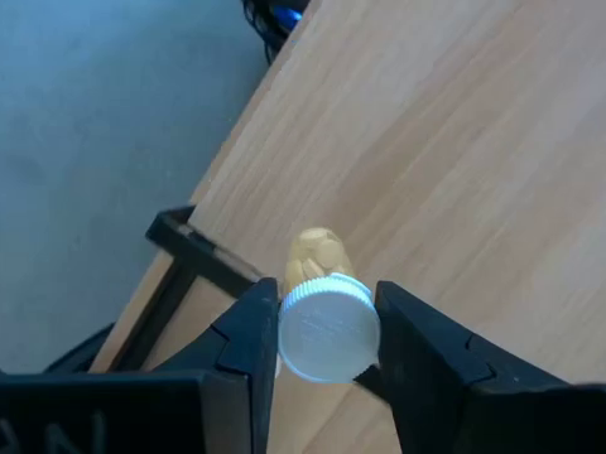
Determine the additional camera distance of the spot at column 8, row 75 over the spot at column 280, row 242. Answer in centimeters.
99.4
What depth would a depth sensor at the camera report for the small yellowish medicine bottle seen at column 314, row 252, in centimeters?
13.5
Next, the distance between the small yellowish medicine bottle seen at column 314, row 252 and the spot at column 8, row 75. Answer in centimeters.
142.7
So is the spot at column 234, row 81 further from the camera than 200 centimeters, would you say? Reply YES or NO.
NO
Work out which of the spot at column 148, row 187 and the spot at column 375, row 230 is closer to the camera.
spot at column 375, row 230
